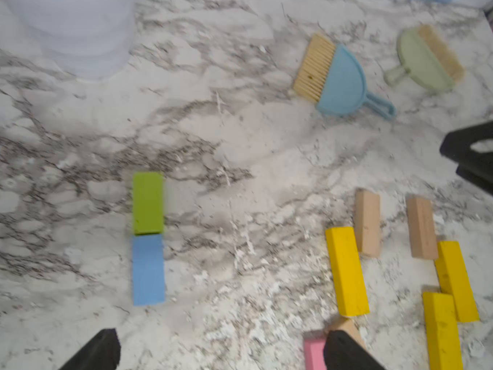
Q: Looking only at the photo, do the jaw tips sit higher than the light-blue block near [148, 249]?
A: No.
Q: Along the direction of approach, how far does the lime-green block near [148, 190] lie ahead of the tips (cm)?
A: About 16.6 centimeters.
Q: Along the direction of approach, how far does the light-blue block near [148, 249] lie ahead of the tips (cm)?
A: About 13.0 centimeters.
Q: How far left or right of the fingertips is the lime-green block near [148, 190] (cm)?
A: 7.2 centimeters to the left.
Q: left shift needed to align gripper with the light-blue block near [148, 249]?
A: Yes.
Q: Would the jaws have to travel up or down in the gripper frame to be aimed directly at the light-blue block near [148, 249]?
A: Down.
